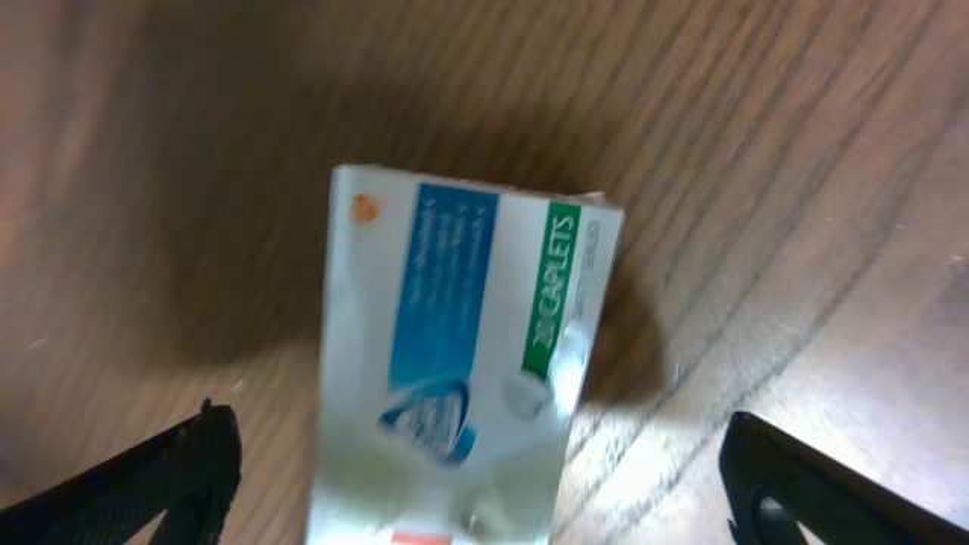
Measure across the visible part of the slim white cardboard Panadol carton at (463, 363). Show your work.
Physical size ≈ 4.7 cm
Opposite edges: (323, 354), (584, 372)
Size in pixels = √((584 - 323)² + (372 - 354)²) = 262 px
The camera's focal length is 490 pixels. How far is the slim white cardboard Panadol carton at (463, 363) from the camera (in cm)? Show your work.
Distance = focal length · physical size / size in pixels = 490 · 4.7 / 262 = 8.8 cm
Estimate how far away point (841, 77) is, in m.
0.098
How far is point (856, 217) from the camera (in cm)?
10.3
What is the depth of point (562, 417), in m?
0.088
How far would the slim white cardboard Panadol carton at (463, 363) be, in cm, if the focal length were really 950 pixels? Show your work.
Distance = focal length · physical size / size in pixels = 950 · 4.7 / 262 = 17.0 cm
